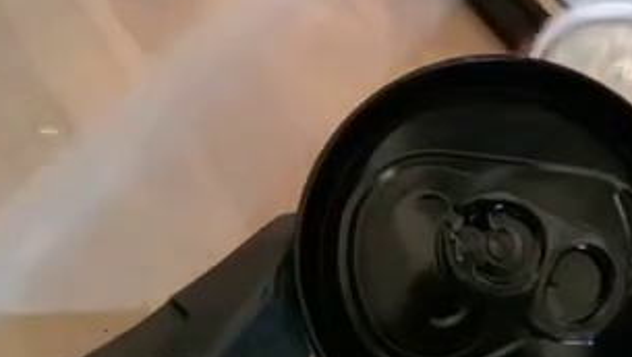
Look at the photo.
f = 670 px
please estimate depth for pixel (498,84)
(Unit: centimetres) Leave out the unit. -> 9.2
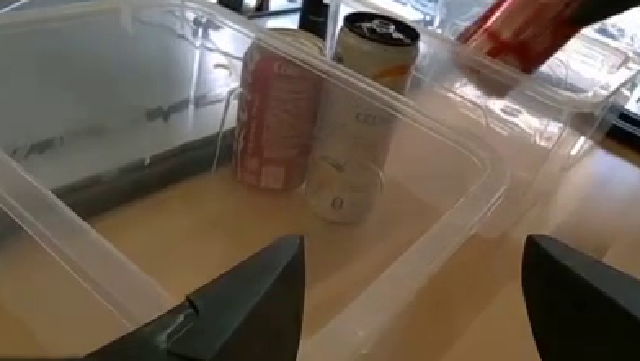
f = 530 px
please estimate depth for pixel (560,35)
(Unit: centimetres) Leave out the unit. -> 39.9
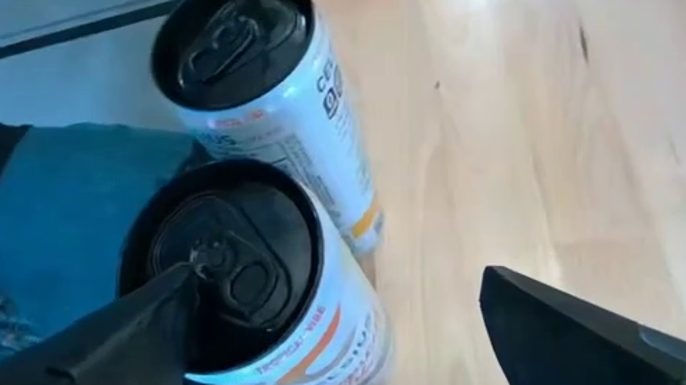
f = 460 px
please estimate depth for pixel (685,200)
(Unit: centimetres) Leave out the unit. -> 23.2
